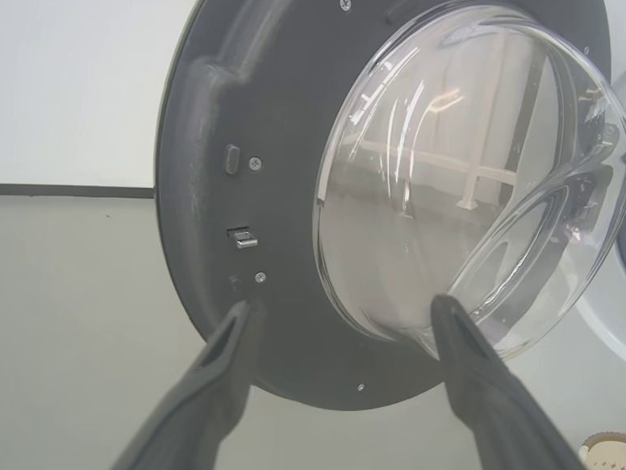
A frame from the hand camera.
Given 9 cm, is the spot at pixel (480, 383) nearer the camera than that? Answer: Yes
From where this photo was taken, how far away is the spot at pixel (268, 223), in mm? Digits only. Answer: 265
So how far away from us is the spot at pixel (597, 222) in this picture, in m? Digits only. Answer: 0.345
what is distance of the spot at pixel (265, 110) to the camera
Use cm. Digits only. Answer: 23.9
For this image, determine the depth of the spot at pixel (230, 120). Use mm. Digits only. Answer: 232
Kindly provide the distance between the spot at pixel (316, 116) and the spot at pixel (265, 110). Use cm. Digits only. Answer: 3.4
